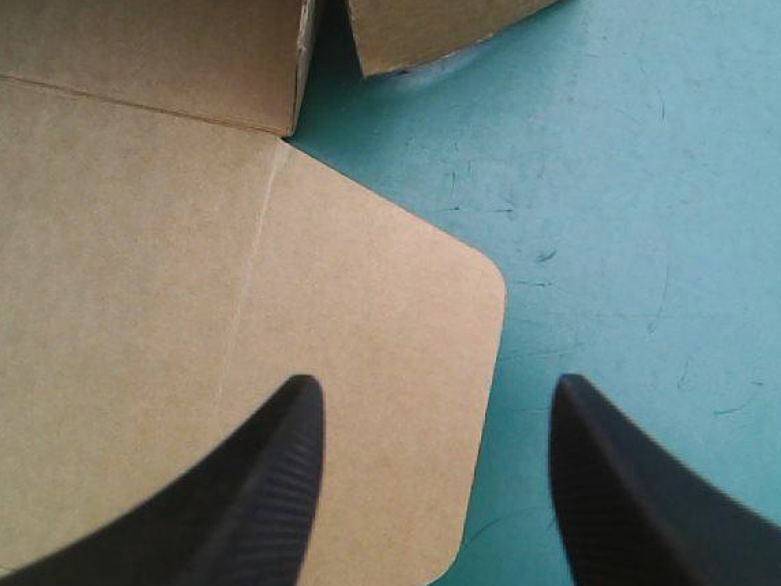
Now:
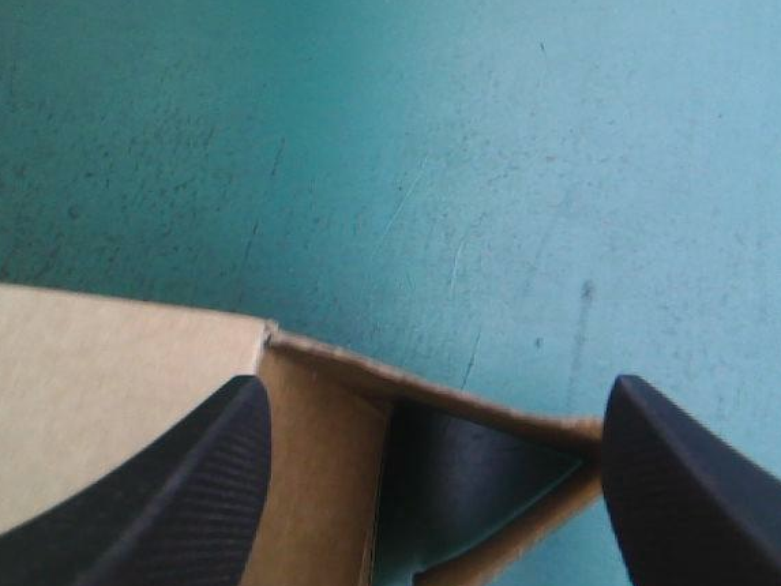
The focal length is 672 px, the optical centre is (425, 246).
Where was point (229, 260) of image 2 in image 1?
out of view
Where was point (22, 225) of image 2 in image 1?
out of view
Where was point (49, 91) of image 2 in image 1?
out of view
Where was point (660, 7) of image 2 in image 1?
out of view
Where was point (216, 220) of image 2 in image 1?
out of view
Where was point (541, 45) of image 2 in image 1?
out of view
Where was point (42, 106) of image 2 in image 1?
out of view
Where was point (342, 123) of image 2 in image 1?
out of view
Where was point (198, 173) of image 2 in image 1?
out of view
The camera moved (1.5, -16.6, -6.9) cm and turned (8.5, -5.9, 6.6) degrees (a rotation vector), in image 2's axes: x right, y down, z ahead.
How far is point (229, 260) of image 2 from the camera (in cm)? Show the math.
In image 1: out of view, so can't triangulate
Depth by eye ≈ 38.9 cm
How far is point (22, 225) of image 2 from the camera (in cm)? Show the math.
In image 1: out of view, so can't triangulate
Depth by eye ≈ 41.4 cm
